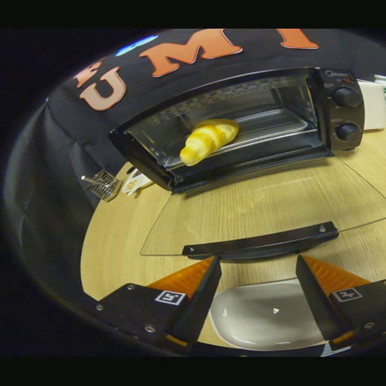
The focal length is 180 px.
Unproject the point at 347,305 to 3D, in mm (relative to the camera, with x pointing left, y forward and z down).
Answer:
(-61, 38, 59)

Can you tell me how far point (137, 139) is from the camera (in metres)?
0.267

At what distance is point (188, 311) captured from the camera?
7.2 centimetres

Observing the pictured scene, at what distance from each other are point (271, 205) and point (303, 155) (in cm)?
9.6

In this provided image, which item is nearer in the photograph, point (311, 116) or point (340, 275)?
point (340, 275)

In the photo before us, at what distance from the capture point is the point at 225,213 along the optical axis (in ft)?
0.820

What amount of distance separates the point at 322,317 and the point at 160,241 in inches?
10.54

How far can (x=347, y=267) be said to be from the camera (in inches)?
4.19

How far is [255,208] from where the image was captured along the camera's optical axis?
22.7 cm

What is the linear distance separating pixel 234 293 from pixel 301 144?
0.809 feet

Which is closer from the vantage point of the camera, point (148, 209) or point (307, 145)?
point (307, 145)

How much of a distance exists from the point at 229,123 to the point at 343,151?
19.2 cm

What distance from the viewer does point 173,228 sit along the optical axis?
0.960 feet

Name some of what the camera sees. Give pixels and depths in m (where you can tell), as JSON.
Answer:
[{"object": "small metal rack", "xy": [102, 184]}, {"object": "black toaster oven", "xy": [252, 123], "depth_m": 0.262}, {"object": "white dish", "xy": [263, 313]}, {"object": "yellow croissant", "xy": [206, 140], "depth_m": 0.228}]

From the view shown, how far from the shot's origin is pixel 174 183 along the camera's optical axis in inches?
12.75

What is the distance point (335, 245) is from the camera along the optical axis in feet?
0.427

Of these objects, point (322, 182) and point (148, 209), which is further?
point (148, 209)

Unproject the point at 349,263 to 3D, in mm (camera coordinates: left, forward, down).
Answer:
(-146, 107, 84)
